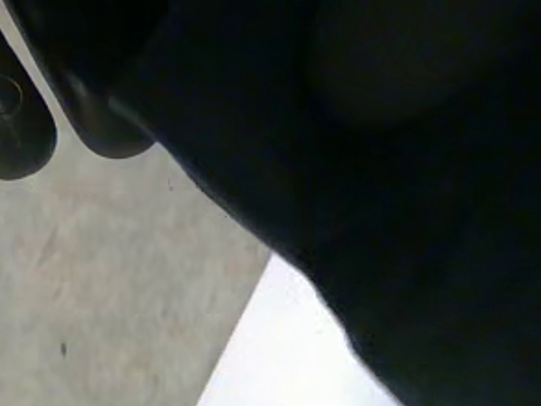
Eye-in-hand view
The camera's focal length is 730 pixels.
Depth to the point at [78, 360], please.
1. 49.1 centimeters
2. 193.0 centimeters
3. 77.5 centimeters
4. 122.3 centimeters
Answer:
1
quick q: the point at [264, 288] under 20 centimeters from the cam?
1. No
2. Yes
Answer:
1
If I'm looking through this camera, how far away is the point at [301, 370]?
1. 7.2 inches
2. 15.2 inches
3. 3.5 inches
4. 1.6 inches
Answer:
2
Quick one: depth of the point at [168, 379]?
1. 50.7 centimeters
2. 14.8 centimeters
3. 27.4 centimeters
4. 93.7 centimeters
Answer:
1
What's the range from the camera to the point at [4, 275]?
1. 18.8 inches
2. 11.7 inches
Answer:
1
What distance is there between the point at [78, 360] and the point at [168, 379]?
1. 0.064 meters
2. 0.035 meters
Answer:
1
